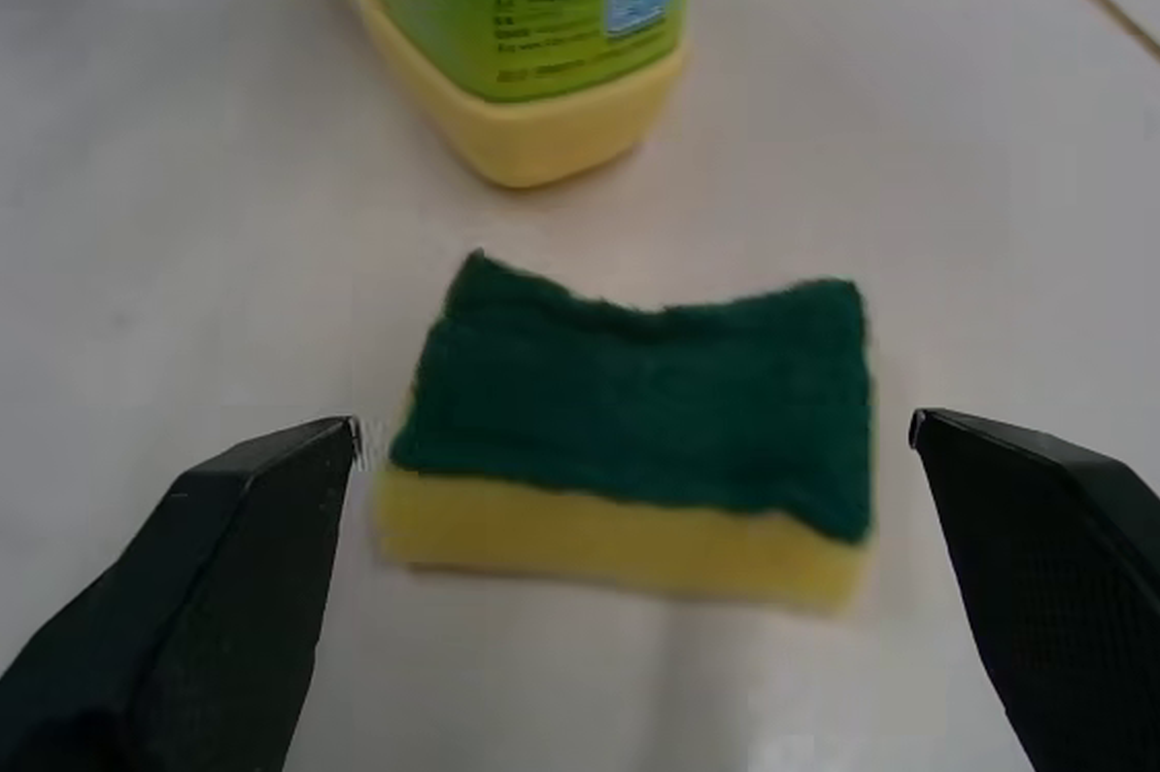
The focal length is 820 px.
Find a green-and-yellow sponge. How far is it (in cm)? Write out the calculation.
Position in the image: (678, 449)
Endpoints: (411, 401), (868, 448)
Apparent size = sqrt((868 - 411)^2 + (448 - 401)^2) = 459 px
True size: about 8.0 cm
Depth = focal length * true size / apparent size = 820 * 8.0 / 459 = 14.3 cm
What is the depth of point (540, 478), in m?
0.137
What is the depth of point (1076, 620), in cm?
6.9
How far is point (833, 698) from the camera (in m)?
0.135
